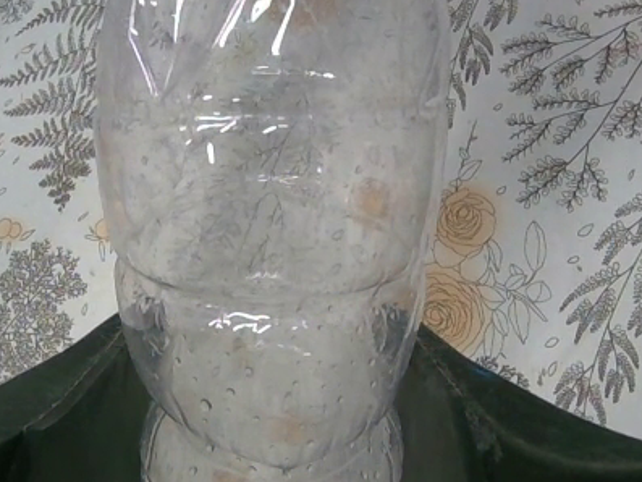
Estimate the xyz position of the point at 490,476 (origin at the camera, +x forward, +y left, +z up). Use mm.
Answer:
(72, -19, -26)

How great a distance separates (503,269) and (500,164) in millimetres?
45

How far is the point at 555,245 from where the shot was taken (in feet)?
0.87

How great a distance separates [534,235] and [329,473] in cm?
19.2

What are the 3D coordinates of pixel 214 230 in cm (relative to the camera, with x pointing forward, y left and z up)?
(9.8, 1.7, 0.2)

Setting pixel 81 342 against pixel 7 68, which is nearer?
pixel 81 342

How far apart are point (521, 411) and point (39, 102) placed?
1.042ft

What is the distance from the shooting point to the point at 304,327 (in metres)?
0.10

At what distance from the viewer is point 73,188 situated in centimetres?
31.7

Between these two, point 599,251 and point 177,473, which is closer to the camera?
point 177,473

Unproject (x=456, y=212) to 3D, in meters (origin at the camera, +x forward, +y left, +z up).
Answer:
(0.275, -0.058, 0.012)

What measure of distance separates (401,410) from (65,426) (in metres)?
0.07

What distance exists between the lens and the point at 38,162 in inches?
12.75

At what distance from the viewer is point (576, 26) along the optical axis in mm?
280

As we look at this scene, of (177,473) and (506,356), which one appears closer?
(177,473)

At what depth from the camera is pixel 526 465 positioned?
0.206 feet

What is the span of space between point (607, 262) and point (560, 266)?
18mm

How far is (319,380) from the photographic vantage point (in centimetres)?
9.7

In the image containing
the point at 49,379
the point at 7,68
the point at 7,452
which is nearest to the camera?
the point at 7,452

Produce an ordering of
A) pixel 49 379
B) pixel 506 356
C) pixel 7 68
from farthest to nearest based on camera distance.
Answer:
pixel 7 68, pixel 506 356, pixel 49 379

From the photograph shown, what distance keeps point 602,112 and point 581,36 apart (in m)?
0.04

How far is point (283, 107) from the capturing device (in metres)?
0.10

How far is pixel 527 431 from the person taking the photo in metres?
0.08
